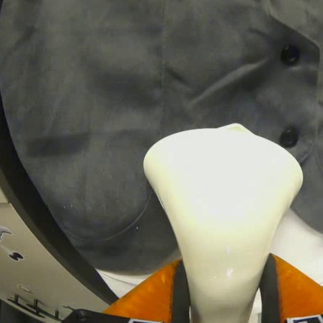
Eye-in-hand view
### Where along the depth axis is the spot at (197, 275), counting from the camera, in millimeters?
115

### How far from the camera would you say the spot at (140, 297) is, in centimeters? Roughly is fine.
10

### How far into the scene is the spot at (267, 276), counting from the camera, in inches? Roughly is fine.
4

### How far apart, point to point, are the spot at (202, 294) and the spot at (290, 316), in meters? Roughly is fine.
0.05

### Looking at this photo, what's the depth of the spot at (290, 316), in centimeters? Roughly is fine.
6

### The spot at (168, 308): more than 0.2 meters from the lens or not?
No

